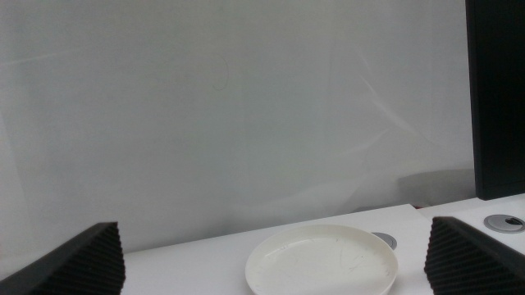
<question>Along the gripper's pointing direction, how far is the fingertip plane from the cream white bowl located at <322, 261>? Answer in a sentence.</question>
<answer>Looking down the gripper's axis, the fingertips are behind the cream white bowl located at <322, 261> by 0.314 meters.</answer>
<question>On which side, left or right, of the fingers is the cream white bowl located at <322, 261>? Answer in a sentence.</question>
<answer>To bring the tool in line with the cream white bowl located at <322, 261>, nudge it right.</answer>
